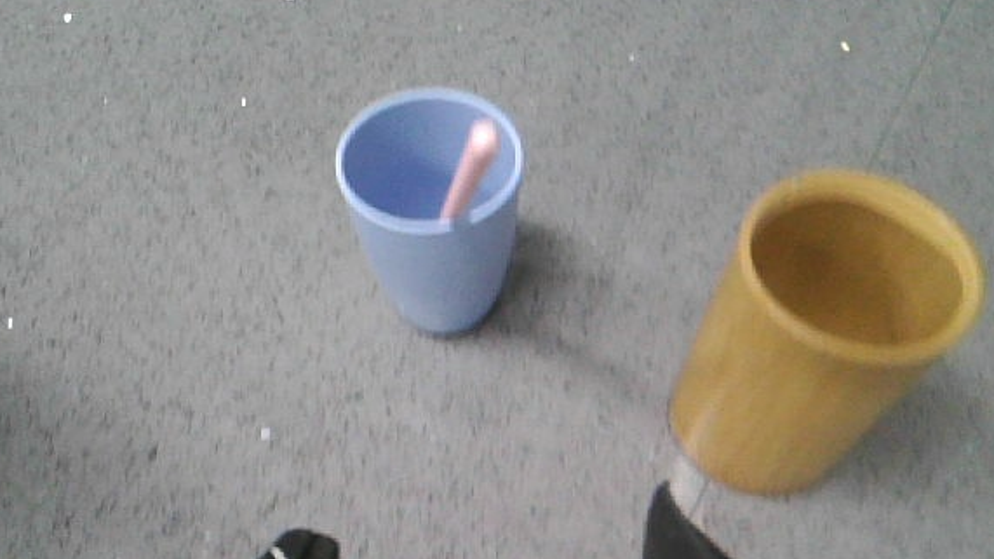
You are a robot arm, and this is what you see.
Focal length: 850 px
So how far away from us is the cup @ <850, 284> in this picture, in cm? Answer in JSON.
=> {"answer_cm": 34.8}
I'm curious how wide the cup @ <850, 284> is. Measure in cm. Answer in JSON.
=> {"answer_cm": 7.9}
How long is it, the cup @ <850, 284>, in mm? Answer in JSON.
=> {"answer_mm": 143}
